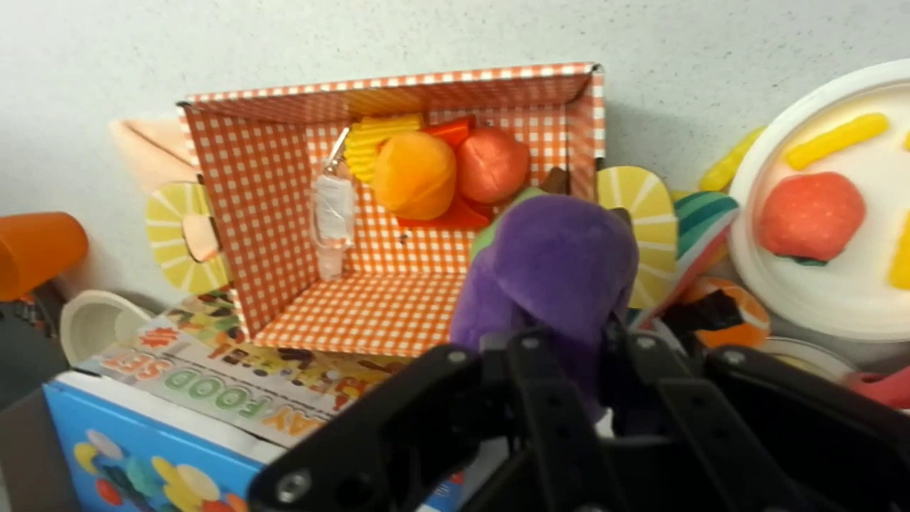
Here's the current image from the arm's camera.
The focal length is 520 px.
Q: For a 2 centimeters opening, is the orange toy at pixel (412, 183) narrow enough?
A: no
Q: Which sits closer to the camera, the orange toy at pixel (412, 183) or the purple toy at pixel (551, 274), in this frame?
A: The purple toy is closest.
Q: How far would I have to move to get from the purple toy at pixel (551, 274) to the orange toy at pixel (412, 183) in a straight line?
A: That's roughly 7.1 inches.
